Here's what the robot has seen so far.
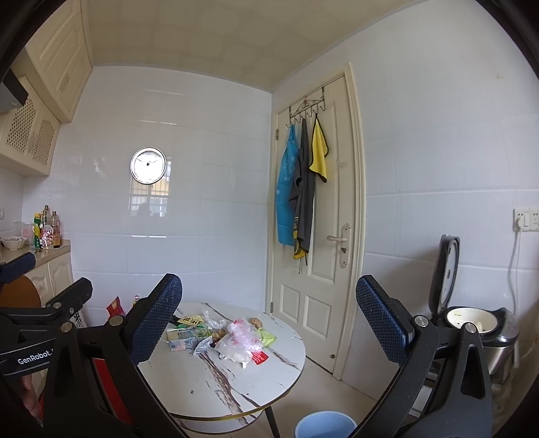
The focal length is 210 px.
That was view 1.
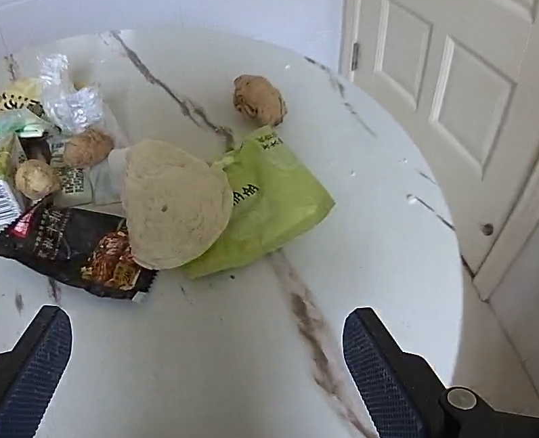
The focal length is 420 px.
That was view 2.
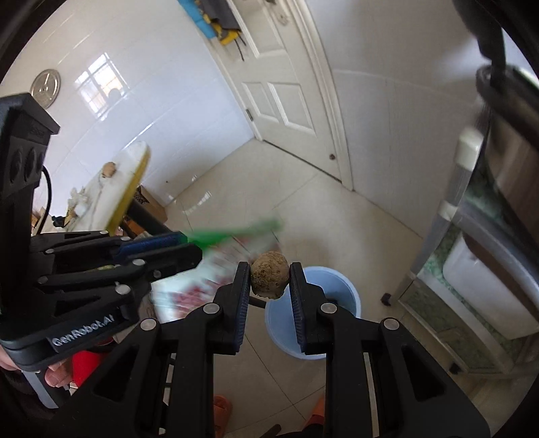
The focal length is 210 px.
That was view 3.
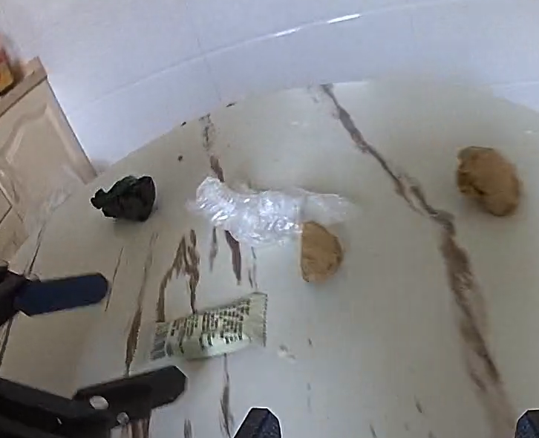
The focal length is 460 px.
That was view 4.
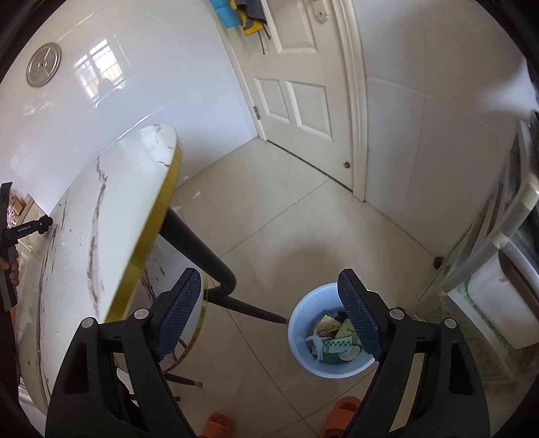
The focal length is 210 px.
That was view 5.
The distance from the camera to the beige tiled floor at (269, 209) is 106 cm.
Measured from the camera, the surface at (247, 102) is 132 cm away.
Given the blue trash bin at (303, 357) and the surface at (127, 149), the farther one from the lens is the blue trash bin at (303, 357).
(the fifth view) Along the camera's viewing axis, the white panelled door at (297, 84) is 79 cm out.
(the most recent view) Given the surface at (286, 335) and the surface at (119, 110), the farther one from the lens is the surface at (119, 110).
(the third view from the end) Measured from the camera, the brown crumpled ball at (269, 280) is 11 cm away.
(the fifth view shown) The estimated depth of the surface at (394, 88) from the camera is 42 cm.
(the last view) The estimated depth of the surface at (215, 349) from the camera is 68 cm.
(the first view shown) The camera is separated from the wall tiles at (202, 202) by 159 cm.
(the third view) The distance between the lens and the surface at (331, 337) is 7 cm.
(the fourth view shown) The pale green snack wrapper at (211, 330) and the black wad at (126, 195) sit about 18 cm from each other.
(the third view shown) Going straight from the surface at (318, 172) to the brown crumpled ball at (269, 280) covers 108 cm.
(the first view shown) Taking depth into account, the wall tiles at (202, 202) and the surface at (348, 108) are 125 cm apart.
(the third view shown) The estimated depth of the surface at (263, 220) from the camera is 106 cm.
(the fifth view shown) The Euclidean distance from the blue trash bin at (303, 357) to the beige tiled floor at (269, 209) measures 75 cm.
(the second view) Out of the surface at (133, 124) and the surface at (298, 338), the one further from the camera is the surface at (133, 124).
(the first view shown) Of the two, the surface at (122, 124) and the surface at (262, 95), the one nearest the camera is the surface at (122, 124).
